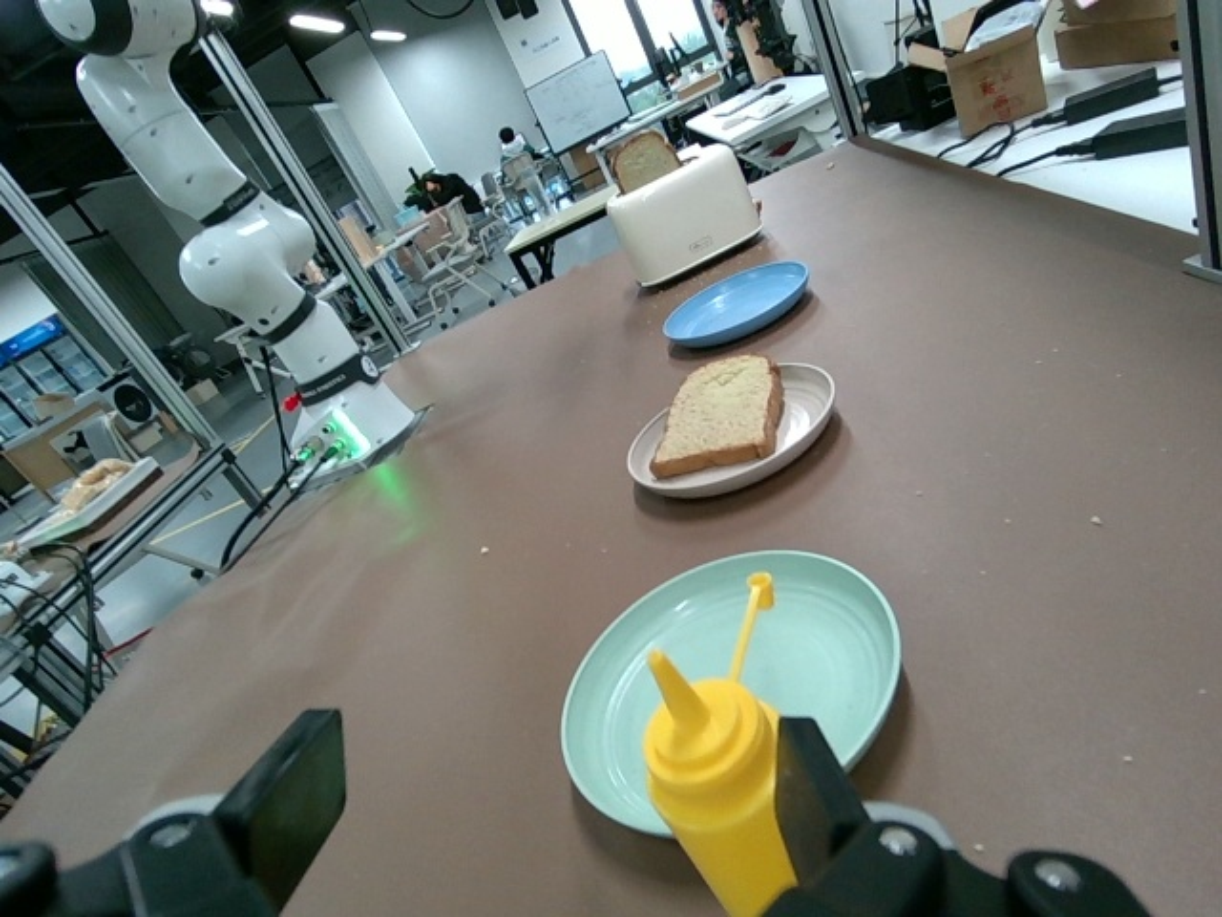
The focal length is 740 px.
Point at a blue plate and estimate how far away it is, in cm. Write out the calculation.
Location: (739, 302)
Edges: (667, 336), (808, 277)
Apparent size = sqrt((808 - 667)^2 + (336 - 277)^2) = 153 px
Real size ≈ 19.2 cm
Depth = focal length * real size / apparent size = 740 * 19.2 / 153 = 92.9 cm
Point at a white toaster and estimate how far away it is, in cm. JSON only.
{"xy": [684, 214], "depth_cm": 119.4}
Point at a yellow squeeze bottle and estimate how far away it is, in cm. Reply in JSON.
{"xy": [716, 784], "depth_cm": 20.5}
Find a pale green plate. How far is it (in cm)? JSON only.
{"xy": [821, 650], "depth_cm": 42.1}
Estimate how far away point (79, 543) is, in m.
1.68
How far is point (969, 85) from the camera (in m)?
1.19
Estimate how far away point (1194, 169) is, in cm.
54.1
